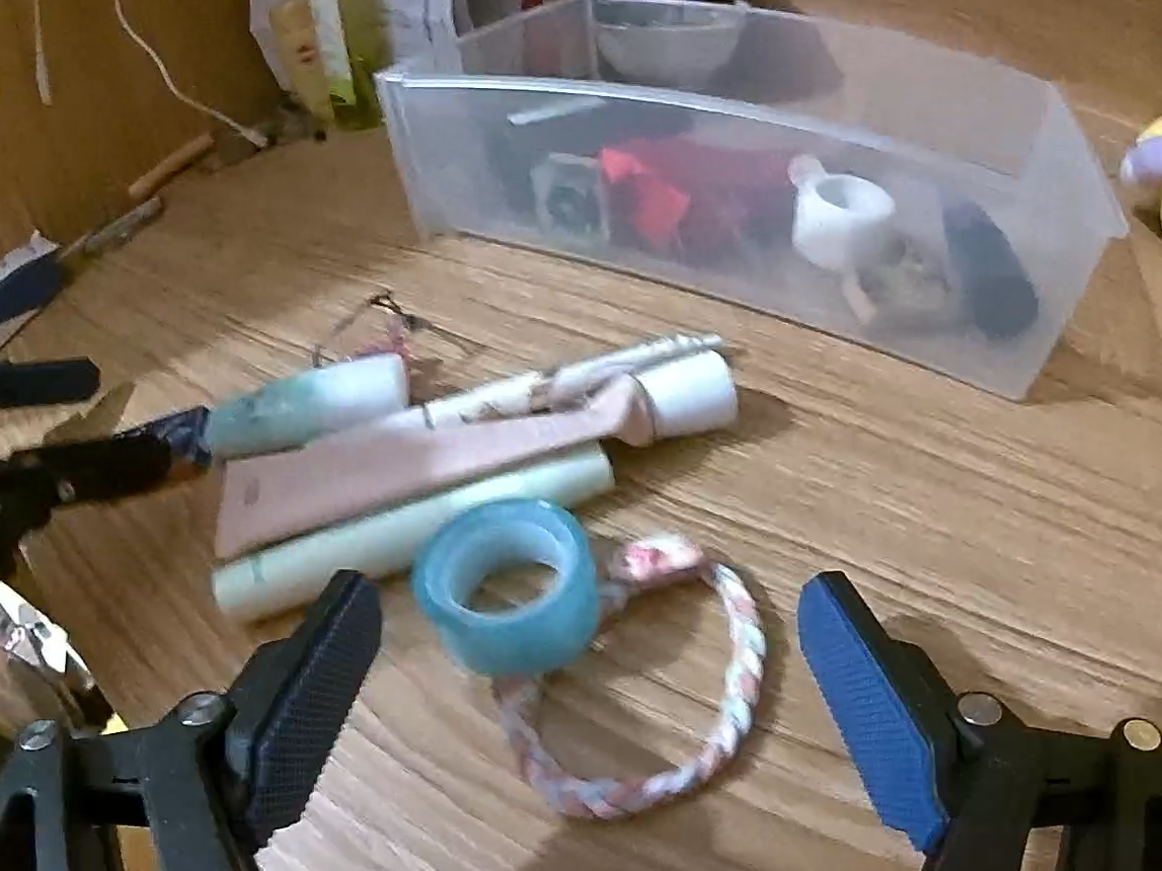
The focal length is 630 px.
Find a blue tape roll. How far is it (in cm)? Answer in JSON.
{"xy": [549, 631], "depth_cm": 12.0}
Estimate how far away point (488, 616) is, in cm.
12.0
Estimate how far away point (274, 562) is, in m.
0.138
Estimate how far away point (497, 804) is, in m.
0.112
